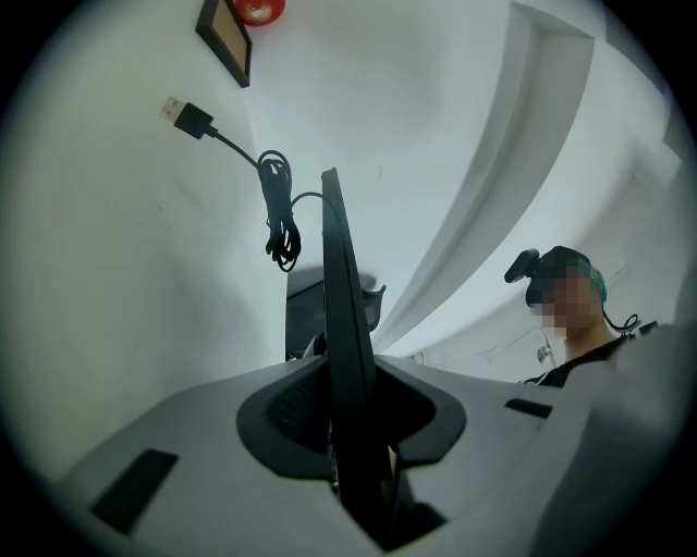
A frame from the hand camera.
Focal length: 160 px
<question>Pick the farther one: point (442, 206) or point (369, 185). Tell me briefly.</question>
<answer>Farther: point (442, 206)</answer>
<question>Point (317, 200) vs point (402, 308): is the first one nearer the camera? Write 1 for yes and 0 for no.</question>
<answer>1</answer>
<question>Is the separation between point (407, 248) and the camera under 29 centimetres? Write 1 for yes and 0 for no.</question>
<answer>0</answer>
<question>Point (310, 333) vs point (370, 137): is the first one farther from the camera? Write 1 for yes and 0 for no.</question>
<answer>1</answer>
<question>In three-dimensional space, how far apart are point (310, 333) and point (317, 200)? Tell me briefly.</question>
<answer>That's roughly 72.7 centimetres.</answer>
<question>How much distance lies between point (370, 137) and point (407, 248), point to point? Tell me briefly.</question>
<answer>Roughly 42.9 centimetres in a straight line.</answer>
